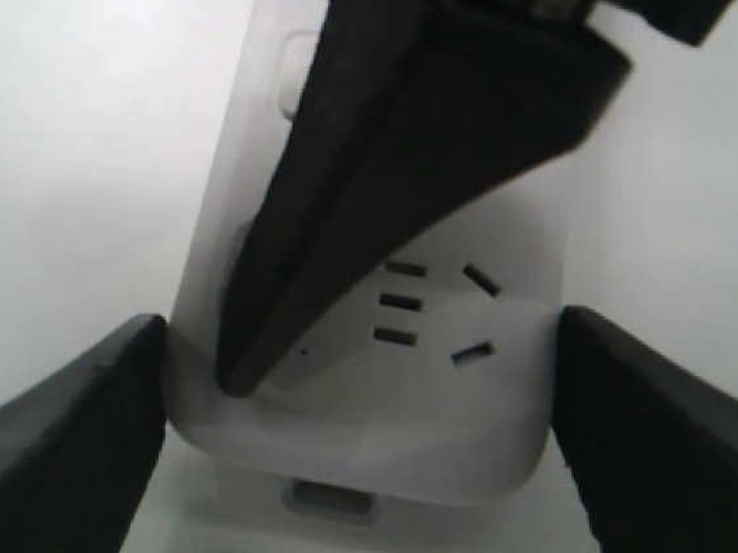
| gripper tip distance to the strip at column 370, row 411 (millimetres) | 11 |
